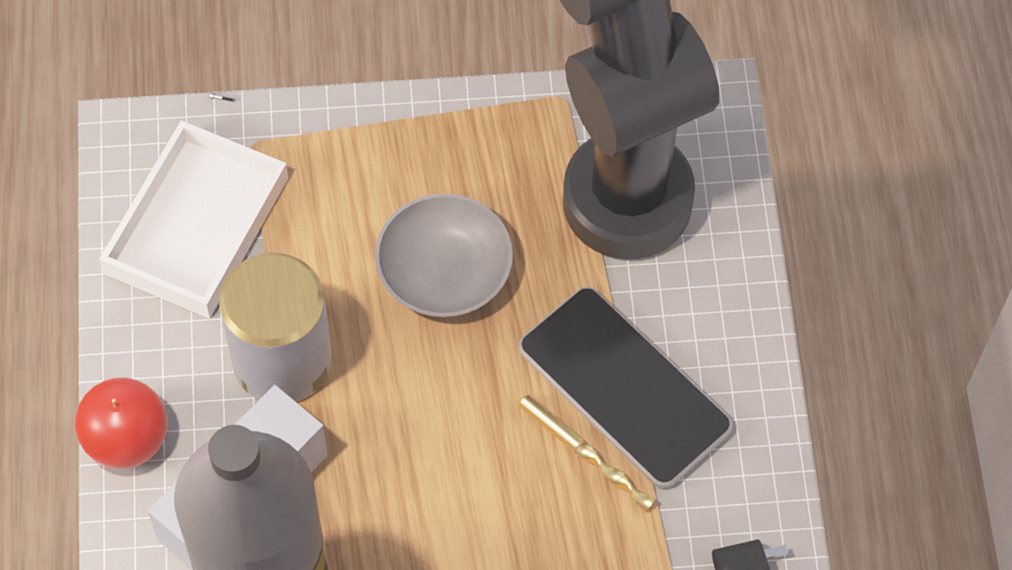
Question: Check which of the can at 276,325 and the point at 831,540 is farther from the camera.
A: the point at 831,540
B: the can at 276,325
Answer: A

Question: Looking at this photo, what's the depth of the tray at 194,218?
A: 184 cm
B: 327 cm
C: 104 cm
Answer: A

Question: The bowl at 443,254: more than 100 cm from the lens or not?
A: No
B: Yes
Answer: B

